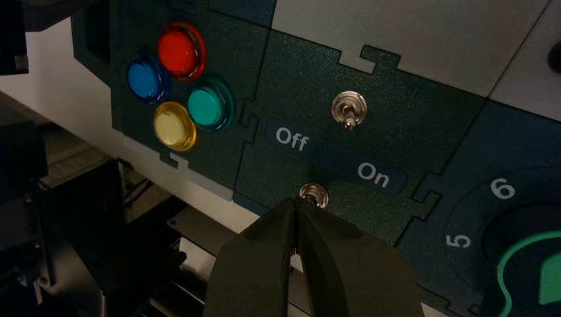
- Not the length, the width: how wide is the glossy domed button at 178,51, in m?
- 0.029 metres
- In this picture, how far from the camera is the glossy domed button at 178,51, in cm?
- 15.4 centimetres
